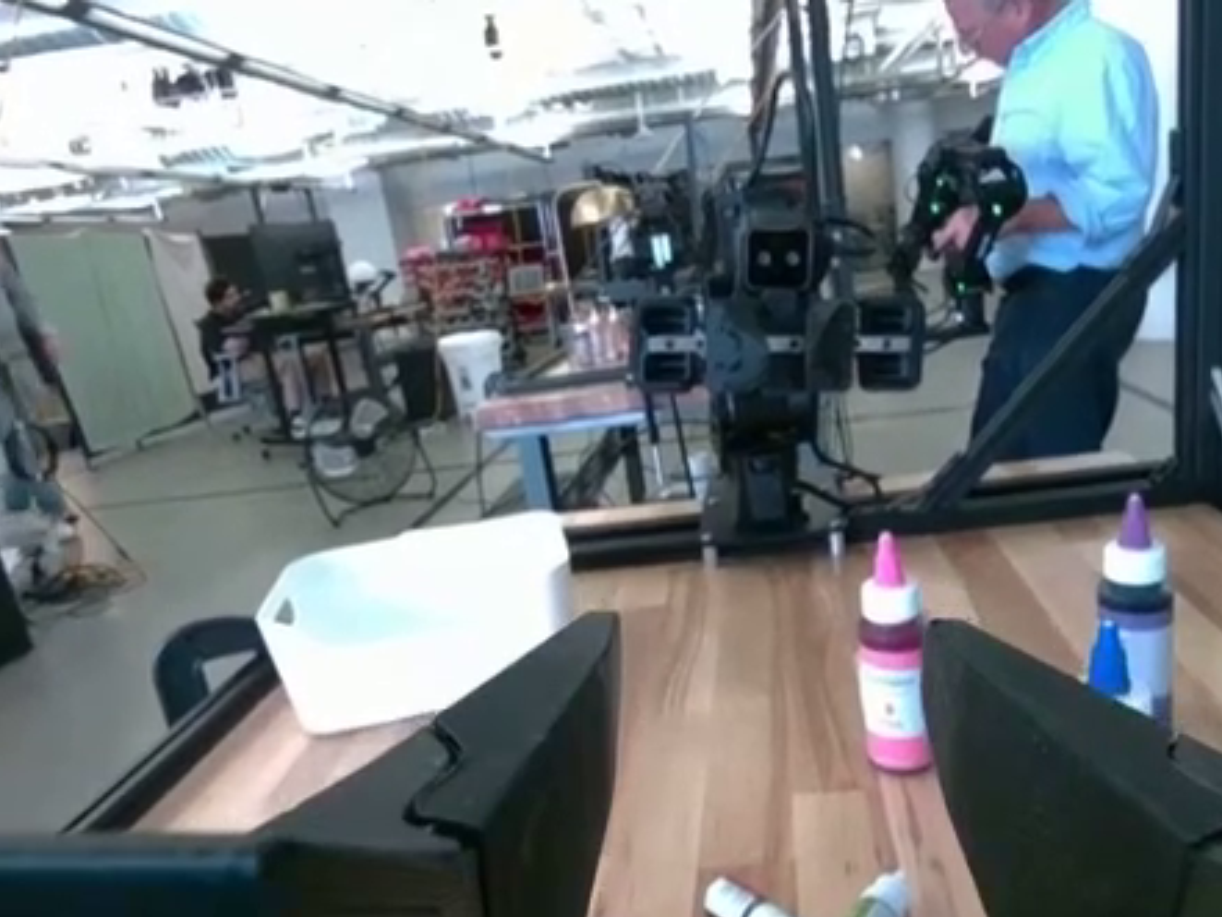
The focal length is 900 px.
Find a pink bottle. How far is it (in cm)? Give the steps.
Position in the image: (888, 652)
Edges: (883, 533), (898, 771)
Size in the image = sqrt((898 - 883)**2 + (771 - 533)**2) = 238 px
Physical size ~ 12.2 cm
Distance = focal length * physical size / size in the image = 900 * 12.2 / 238 = 46.1 cm
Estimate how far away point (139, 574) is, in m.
3.782
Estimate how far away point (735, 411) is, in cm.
74.5
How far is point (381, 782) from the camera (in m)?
0.064
